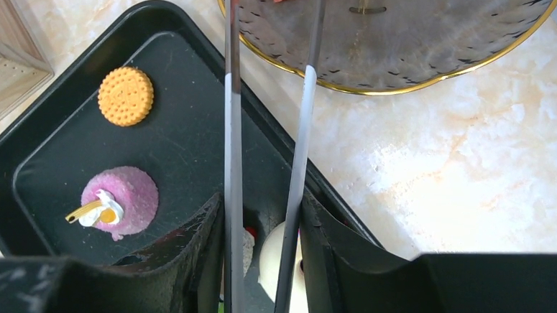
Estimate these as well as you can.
**fingertips to the pink sweet, forward component along the gripper's axis only?**
4.1 cm.

**Is the pink sweet positioned to the left or right of the gripper in this frame?**
Left.

**How much further along its pointing direction must the tool tip go to reach the level of the orange biscuit?**
11.8 cm.

**Relative to where the hand is now, is the orange biscuit left or right?**
Left.

